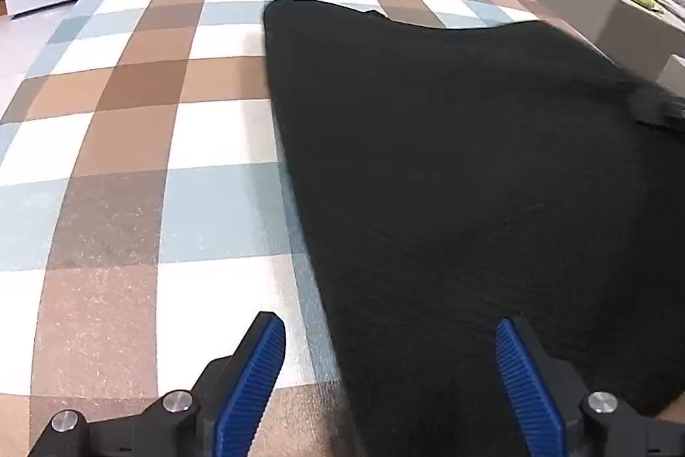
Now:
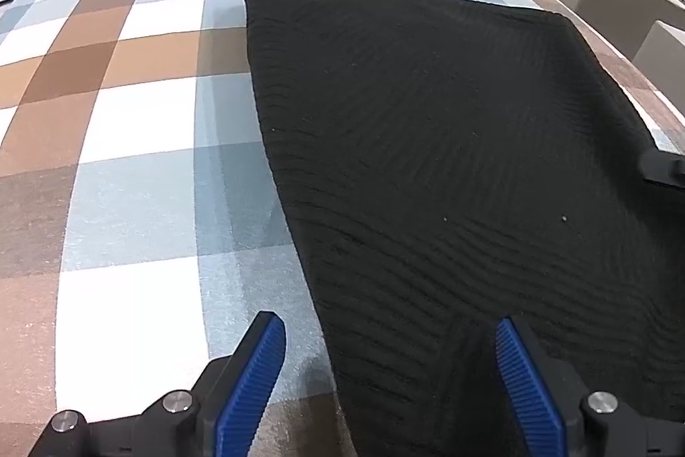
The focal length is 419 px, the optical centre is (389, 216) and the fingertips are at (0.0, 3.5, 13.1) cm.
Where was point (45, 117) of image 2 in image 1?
[123, 124]
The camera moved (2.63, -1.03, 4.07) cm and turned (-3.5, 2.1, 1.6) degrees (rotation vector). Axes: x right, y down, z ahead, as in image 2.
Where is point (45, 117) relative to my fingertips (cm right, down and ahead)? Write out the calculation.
Match in image 1: (123, 124)
Lens distortion: too large to triangulate
Estimated depth ≈ 20.6 cm
Right of the camera ≈ -23.4 cm
Down from the camera ≈ -6.7 cm
From the fingertips = (right, down, depth) - fingertips = (-23.4, -6.7, 20.6) - (0.0, 3.5, 13.1) = (-23.4, -10.2, 7.5) cm
Between the fingers? no
